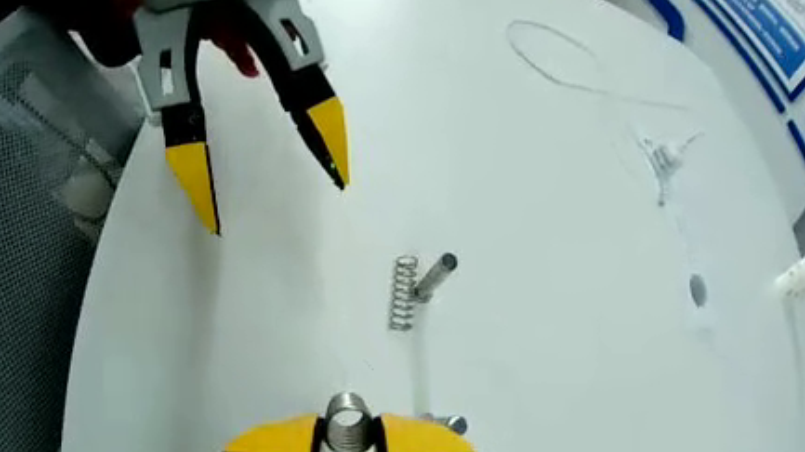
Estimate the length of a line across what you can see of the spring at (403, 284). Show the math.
Physical size ~ 5.2 cm
Endpoints: (400, 330), (406, 256)
Size in the image = sqrt((406 - 400)**2 + (330 - 256)**2) = 74 px
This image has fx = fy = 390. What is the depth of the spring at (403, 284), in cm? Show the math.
Distance from the camera = focal length * physical size / size in the image = 390 * 5.2 / 74 = 27.4 cm
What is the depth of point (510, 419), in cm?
23.8
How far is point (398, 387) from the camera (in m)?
0.241
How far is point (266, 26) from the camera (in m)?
0.188
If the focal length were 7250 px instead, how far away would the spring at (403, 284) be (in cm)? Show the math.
Distance from the camera = focal length * physical size / size in the image = 7250 * 5.2 / 74 = 509.5 cm
